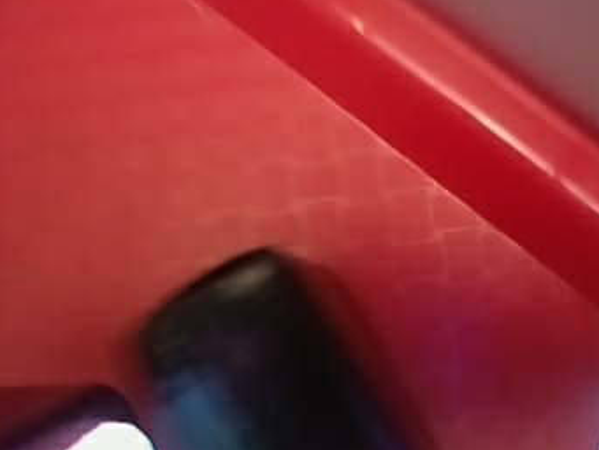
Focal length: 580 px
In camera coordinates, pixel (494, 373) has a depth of 4 in.
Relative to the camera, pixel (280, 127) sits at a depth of 4 in.
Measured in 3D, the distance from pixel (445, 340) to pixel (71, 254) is 3 in.
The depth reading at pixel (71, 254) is 4 in.
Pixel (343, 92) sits 4 in from the camera.
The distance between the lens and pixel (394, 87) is 4 in.
